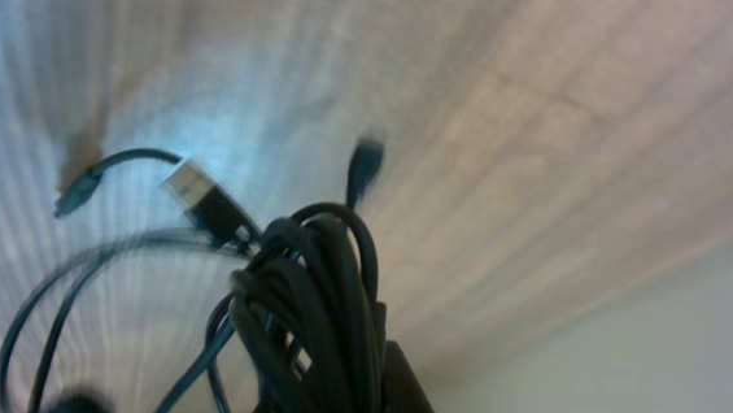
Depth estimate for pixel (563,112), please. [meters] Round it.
~0.23 m
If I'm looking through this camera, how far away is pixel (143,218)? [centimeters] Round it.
~23 cm
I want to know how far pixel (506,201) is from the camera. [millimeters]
~289 mm
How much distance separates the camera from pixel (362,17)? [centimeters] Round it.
~16 cm
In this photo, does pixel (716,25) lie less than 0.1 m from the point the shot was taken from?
no
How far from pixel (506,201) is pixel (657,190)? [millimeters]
~124 mm
